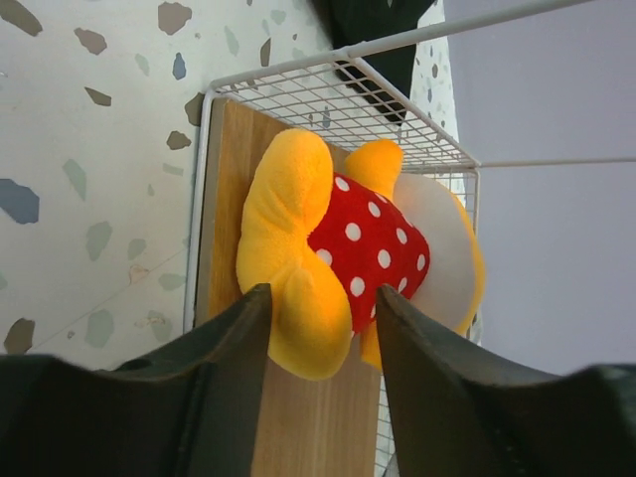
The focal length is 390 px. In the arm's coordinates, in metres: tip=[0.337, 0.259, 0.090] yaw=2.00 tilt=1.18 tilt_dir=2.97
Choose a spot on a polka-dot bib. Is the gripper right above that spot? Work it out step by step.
Polka-dot bib: pixel (363, 238)
Spot straight below the gripper: (322, 291)
Error right in the picture ~ 0.029 m
Error up in the picture ~ 0.021 m
Picture right, in the arm's axes = (cos(yaw), sin(yaw)) = (cos(2.00), sin(2.00)) = (-0.416, 0.909)
Picture up, in the arm's axes = (-sin(yaw), cos(yaw)) = (-0.909, -0.416)
Move = error right * picture right + error up * picture up = 0.029 * (-0.416, 0.909) + 0.021 * (-0.909, -0.416) = (-0.031, 0.018) m
New position = tip + move = (0.337, 0.259) + (-0.031, 0.018) = (0.306, 0.277) m
Distance to move = sqrt((-0.031)**2 + 0.018**2) = 0.036 m
Lined up (within 0.02 m)? 0.036 >= 0.02, so no
